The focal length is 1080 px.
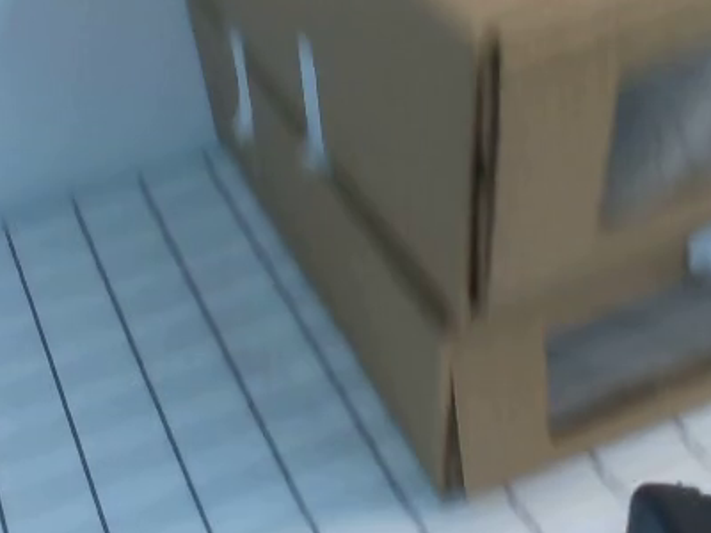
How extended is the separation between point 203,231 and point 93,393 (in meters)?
0.144

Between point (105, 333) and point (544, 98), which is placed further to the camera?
point (105, 333)

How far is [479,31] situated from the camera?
0.337 meters

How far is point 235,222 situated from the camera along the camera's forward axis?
726 mm

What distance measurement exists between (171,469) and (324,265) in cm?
14.2

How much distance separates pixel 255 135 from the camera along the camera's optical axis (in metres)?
0.655

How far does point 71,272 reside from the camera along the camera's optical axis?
0.709 metres

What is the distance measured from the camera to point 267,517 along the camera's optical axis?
0.556 m

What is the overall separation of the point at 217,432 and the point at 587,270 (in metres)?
0.247

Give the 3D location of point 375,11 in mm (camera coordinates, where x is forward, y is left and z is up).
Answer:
(402, -7, 92)

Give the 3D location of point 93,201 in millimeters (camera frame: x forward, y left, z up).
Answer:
(757, 184, 46)

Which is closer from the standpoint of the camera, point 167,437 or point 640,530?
point 640,530

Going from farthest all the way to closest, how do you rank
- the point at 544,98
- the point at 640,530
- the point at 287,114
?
1. the point at 287,114
2. the point at 544,98
3. the point at 640,530

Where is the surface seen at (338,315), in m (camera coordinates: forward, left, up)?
(0.621, 0.010, -0.028)

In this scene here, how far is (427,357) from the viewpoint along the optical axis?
0.479m

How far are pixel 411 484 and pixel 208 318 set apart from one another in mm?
179

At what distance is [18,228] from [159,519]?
10.88 inches

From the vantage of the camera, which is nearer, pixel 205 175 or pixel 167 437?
pixel 167 437

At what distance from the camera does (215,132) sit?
0.756m

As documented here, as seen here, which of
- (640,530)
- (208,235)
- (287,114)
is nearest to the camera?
(640,530)

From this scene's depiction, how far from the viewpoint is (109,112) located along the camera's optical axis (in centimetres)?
70.8

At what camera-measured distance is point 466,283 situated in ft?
1.402

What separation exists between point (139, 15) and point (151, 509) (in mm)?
304
